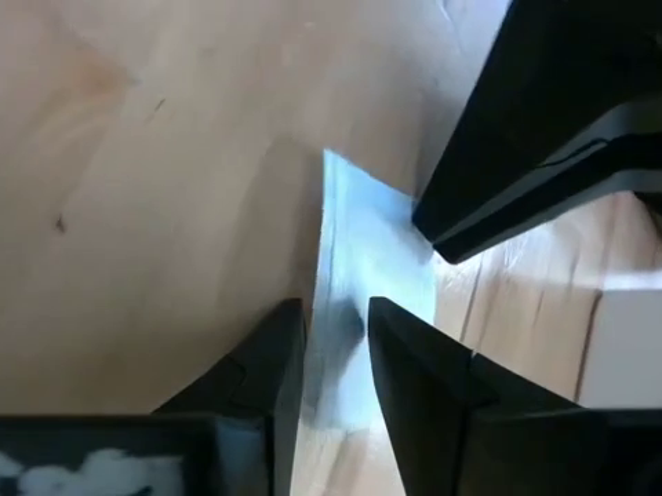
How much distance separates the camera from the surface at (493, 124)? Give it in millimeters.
~118 mm
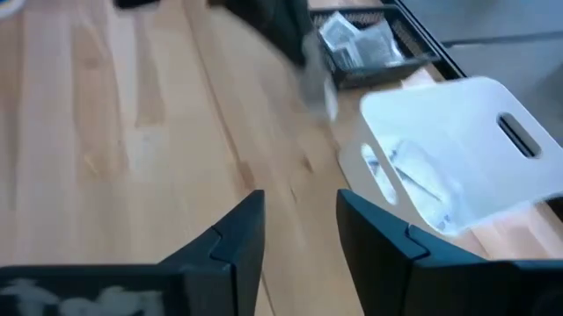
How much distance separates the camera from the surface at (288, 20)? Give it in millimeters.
~180 mm
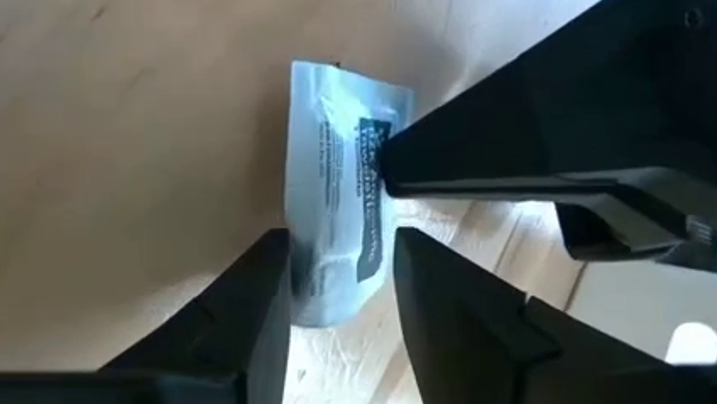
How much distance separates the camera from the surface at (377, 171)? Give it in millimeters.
~122 mm
